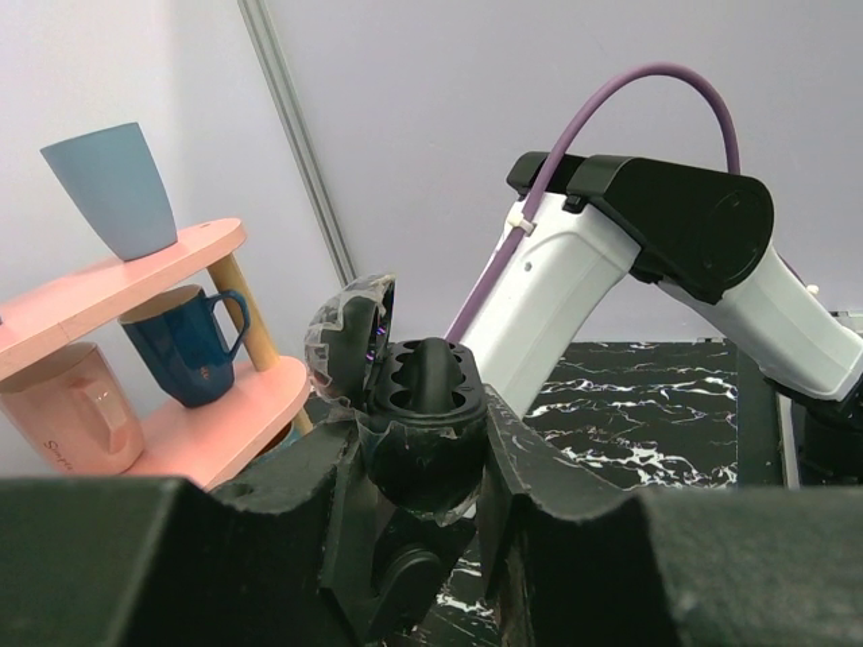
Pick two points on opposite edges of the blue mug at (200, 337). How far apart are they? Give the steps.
Physical size ≈ 10.9 cm
Opposite edges: (150, 369), (247, 308)
Apparent size = √((247 − 150)² + (369 − 308)²) = 115 px
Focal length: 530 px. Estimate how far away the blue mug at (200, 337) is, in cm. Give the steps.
Depth = focal length × physical size / apparent size = 530 × 10.9 / 115 = 50.2 cm
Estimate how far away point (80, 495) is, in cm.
3.3
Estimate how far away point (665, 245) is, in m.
0.267
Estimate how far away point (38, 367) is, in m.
0.418
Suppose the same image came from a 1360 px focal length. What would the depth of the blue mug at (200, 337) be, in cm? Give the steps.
Depth = focal length × physical size / apparent size = 1360 × 10.9 / 115 = 128.9 cm
